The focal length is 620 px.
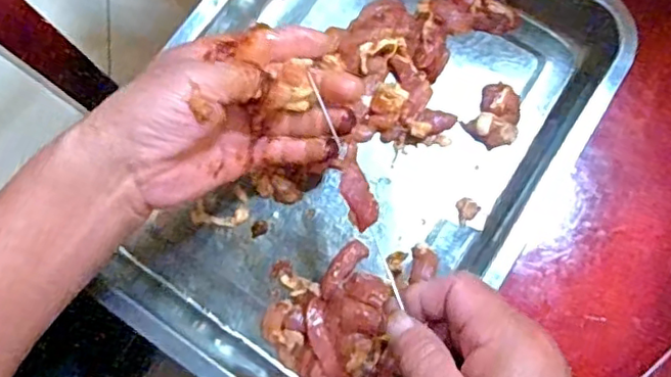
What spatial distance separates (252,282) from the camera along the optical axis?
41.3 centimetres

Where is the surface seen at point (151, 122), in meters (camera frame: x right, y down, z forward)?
(-0.090, -0.033, 0.307)

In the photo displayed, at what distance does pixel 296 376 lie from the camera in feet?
1.313

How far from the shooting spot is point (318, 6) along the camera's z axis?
0.450 metres

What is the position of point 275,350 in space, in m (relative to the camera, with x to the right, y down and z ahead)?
(-0.038, 0.103, 0.402)

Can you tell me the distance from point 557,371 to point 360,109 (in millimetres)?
223

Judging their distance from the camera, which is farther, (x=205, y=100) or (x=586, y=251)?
(x=586, y=251)

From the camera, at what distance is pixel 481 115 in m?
0.419

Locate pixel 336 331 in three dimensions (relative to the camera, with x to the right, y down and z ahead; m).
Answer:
(0.000, 0.089, 0.392)

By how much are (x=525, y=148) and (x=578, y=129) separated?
0.043 meters

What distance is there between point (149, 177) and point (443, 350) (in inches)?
6.58

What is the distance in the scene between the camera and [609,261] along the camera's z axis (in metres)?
0.408

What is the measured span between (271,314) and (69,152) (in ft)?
0.543

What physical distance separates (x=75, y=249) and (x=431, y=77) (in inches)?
9.90

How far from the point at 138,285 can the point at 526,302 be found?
256mm

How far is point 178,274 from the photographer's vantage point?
0.418 metres

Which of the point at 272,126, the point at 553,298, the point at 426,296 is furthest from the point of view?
the point at 553,298

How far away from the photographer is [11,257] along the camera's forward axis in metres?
0.301

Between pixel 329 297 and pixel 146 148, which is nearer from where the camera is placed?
pixel 146 148

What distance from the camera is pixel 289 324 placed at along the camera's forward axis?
39.4 cm

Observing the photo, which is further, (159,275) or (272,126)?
(159,275)

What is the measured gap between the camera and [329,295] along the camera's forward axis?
0.398 metres

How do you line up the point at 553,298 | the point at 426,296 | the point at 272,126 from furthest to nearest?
the point at 553,298, the point at 272,126, the point at 426,296
